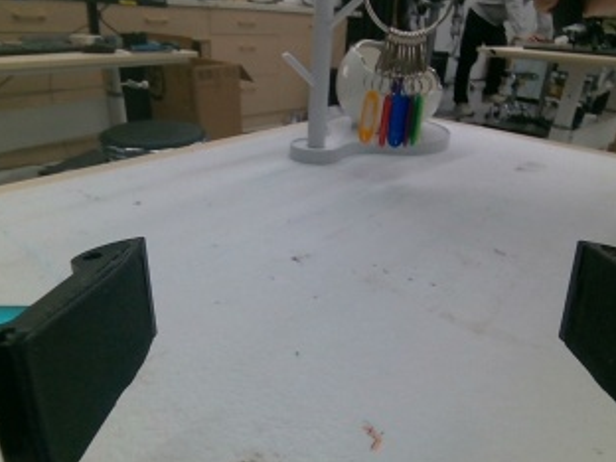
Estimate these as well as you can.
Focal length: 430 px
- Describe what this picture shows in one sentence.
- A white tabletop with a few stains is seen between two dark gripper fingers, with a pale stand holding metal rings and colorful tags at the far side and a cluttered workroom behind it.
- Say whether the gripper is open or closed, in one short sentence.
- The gripper is open.
- Can you tell if the point at pixel (320, 76) is closer to the camera than the spot at (549, 54)?
- Yes
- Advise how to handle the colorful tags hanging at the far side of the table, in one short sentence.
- Grip one tag gently and lift it slowly so the metal rings don't tangle or tip the stand.
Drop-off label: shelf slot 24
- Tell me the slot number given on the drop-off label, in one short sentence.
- The drop-off label gives slot 24.
